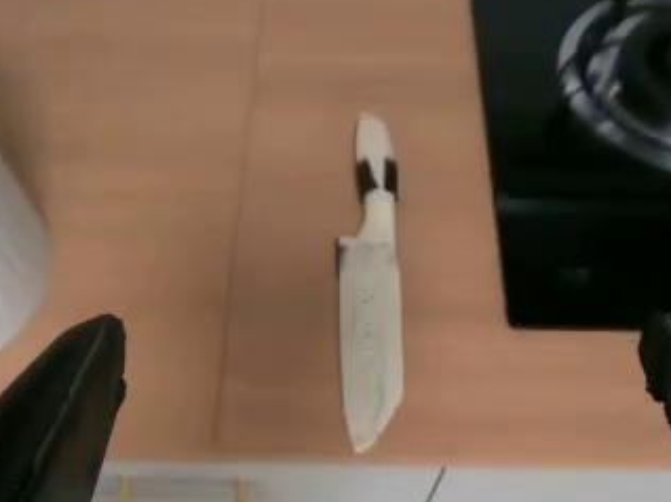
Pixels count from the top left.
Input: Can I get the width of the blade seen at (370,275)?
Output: 4.0 centimeters
